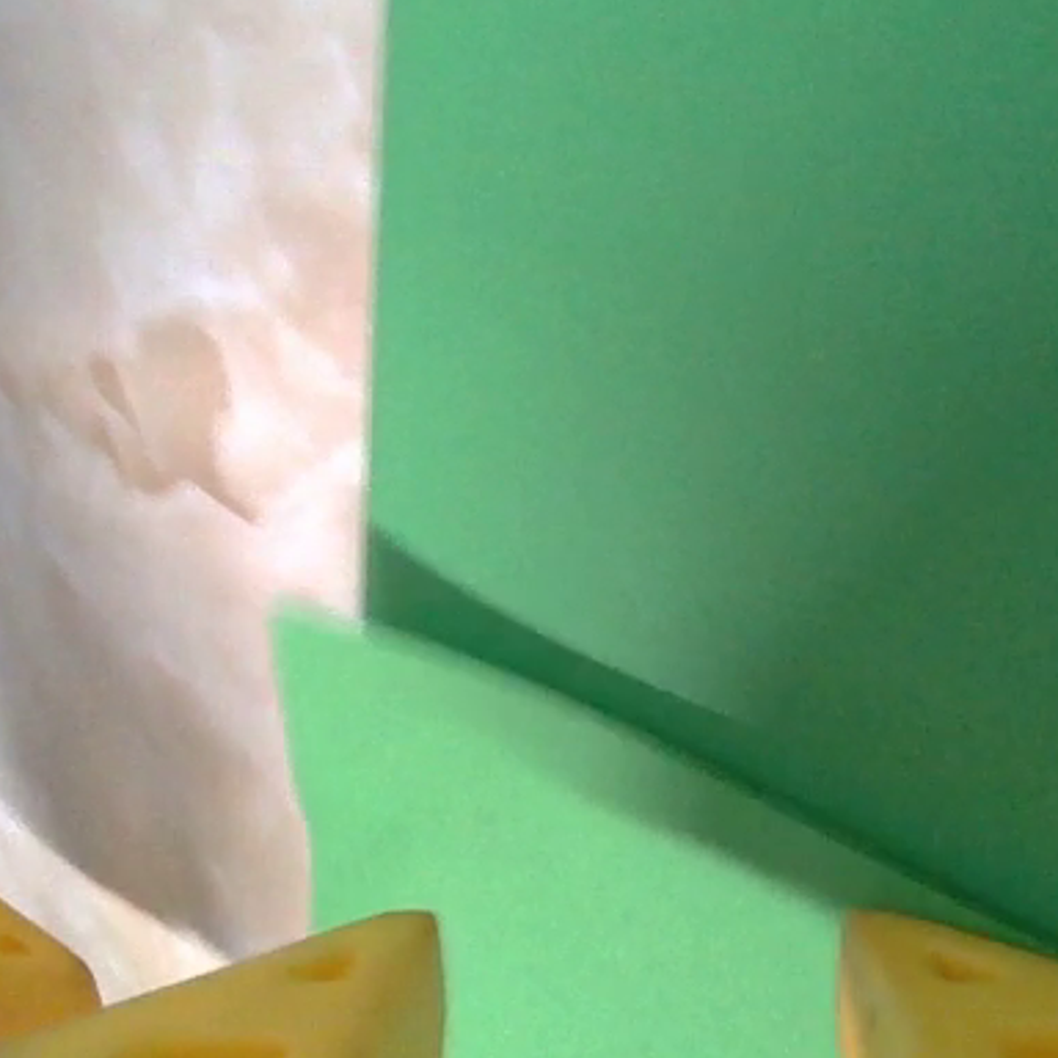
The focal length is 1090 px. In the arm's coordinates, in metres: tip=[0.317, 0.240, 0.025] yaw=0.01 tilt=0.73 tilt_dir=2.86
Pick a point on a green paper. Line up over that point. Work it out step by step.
Green paper: pixel (946, 340)
Spot straight below the gripper: (746, 892)
Error right in the picture ≈ 0.018 m
Error up in the picture ≈ 0.053 m
Picture right, in the arm's axes = (cos(yaw), sin(yaw)) = (cos(0.01), sin(0.01)) = (1.000, 0.010)
Picture up, in the arm's axes = (-sin(yaw), cos(yaw)) = (-0.010, 1.000)
Move = error right × picture right + error up × picture up = 0.018 × (1.000, 0.010) + 0.053 × (-0.010, 1.000) = (0.017, 0.053) m
Goal = tip + move = (0.317, 0.240) + (0.017, 0.053) = (0.334, 0.293) m
Distance to move = √(0.017² + 0.053²) = 0.056 m
Lined up before the move (within 0.02 m)? 0.056 ≥ 0.02, so no
